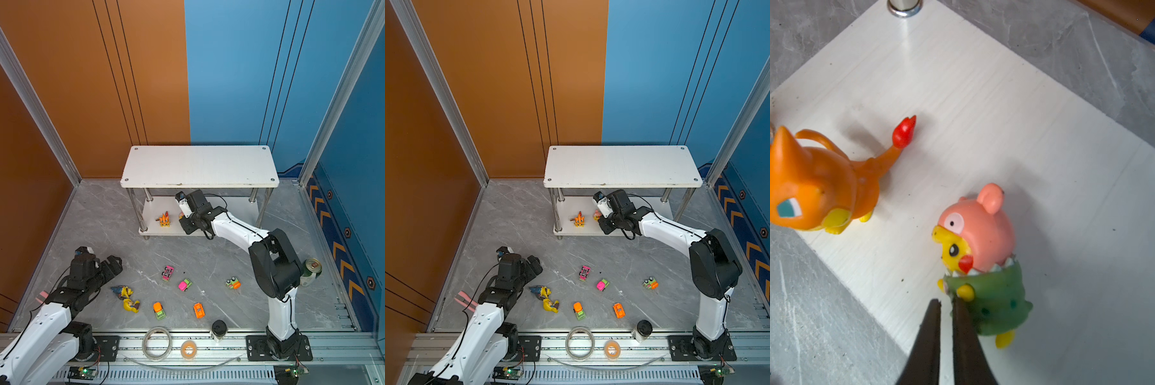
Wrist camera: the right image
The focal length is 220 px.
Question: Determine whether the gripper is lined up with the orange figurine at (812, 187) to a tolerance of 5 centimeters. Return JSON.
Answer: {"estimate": false}

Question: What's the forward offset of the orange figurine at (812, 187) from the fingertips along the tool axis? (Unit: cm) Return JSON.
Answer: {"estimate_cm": 1.4}

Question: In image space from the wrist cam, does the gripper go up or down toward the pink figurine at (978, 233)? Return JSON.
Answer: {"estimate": "up"}

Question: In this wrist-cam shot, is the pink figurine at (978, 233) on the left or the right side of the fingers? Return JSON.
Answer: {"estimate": "right"}

